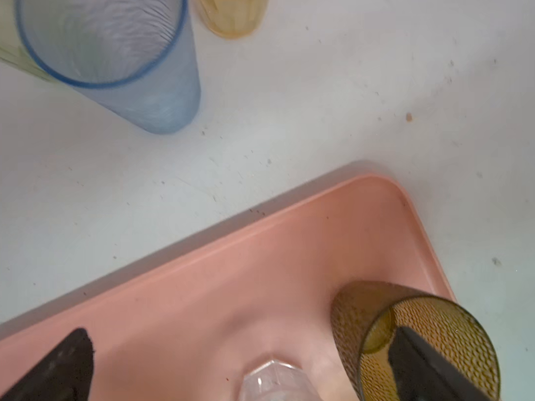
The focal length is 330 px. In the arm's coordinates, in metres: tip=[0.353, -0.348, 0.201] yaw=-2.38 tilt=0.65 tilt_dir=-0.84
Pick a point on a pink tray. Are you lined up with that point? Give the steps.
Pink tray: pixel (230, 307)
Spot straight below the gripper: (233, 270)
Offset right in the picture: about -0.003 m
Offset up in the picture: about -0.028 m
Picture right, in the arm's axes = (cos(yaw), sin(yaw)) = (cos(-2.38), sin(-2.38)) = (-0.724, -0.690)
Picture up, in the arm's axes = (-sin(yaw), cos(yaw)) = (0.690, -0.724)
Move = offset right * picture right + offset up * picture up = -0.003 * (-0.724, -0.690) + (-0.028) * (0.690, -0.724) = (-0.017, 0.022) m
Goal = tip + move = (0.353, -0.348) + (-0.017, 0.022) = (0.336, -0.326) m
Distance to move = sqrt((-0.017)^2 + 0.022^2) = 0.028 m
Lined up (within 0.02 m)? 0.028 >= 0.02, so no
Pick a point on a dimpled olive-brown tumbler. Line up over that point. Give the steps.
Dimpled olive-brown tumbler: pixel (374, 307)
Spot straight below the gripper: (233, 270)
Offset right in the picture: about 0.082 m
Offset up in the picture: about -0.010 m
Picture right, in the arm's axes = (cos(yaw), sin(yaw)) = (cos(-2.38), sin(-2.38)) = (-0.724, -0.690)
Picture up, in the arm's axes = (-sin(yaw), cos(yaw)) = (0.690, -0.724)
Move = offset right * picture right + offset up * picture up = 0.082 * (-0.724, -0.690) + (-0.010) * (0.690, -0.724) = (-0.066, -0.049) m
Goal = tip + move = (0.353, -0.348) + (-0.066, -0.049) = (0.287, -0.397) m
Distance to move = sqrt((-0.066)^2 + (-0.049)^2) = 0.082 m
Lined up to begin with (within 0.02 m)? 0.082 >= 0.02, so no
